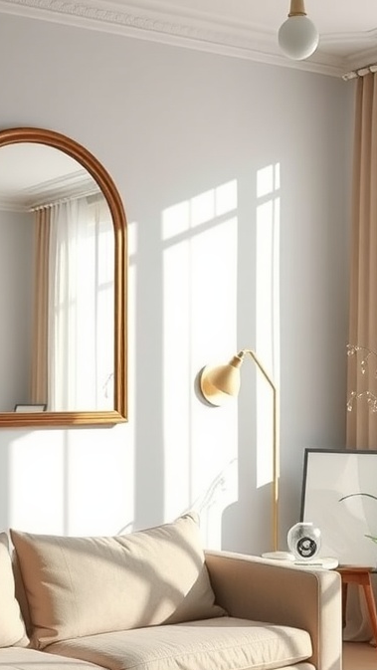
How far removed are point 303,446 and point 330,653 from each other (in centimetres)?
147

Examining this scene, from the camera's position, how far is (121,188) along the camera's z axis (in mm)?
4968

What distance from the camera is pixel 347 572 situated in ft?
16.8

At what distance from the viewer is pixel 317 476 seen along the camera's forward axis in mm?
5422

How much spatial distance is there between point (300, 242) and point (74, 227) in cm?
130

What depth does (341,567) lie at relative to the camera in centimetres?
522

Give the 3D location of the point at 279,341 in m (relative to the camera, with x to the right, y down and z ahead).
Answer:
(0.43, 0.03, 5.50)

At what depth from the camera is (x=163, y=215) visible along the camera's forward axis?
201 inches

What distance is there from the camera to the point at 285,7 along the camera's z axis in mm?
4975

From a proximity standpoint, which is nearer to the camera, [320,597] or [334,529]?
[320,597]

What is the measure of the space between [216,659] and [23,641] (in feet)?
2.28

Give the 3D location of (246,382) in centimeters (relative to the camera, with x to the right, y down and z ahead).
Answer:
(27, 22, 536)

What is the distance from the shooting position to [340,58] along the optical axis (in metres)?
5.68

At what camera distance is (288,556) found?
4.92 m

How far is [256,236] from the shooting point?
5434 millimetres

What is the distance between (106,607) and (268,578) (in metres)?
0.65

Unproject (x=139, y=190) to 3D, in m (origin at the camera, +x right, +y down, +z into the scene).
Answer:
(-0.21, -0.62, 5.03)

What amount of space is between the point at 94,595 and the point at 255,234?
1.99m

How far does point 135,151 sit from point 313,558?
190 cm

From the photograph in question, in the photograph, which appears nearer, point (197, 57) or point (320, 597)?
point (320, 597)
